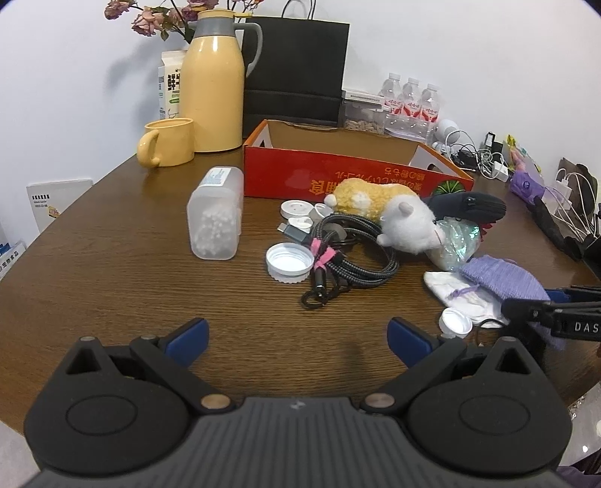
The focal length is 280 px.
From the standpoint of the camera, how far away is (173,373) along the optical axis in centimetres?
7.0

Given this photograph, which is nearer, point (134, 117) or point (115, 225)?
point (115, 225)

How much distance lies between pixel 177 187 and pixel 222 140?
0.194 meters

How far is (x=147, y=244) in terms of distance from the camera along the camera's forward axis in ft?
0.864

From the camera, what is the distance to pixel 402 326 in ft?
0.402

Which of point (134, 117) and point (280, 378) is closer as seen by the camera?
point (280, 378)

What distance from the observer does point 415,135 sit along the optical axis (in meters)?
0.676

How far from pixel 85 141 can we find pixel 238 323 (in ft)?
3.117

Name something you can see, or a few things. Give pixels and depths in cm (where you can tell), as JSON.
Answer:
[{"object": "yellow flask", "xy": [213, 82], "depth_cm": 45.2}, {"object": "clear plastic container", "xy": [216, 221]}]

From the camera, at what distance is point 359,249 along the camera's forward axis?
292 millimetres

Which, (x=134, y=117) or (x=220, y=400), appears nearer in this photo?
(x=220, y=400)

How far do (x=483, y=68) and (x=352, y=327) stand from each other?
0.963m

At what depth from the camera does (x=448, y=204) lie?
256 mm

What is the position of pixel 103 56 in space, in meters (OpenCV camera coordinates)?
(-0.608, -0.606, 0.550)

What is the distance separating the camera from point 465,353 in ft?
0.268

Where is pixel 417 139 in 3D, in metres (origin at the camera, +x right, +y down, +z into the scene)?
(0.314, -0.294, 0.654)

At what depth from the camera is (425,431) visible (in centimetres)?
4.6

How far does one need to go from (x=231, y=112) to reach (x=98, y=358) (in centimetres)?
54.7
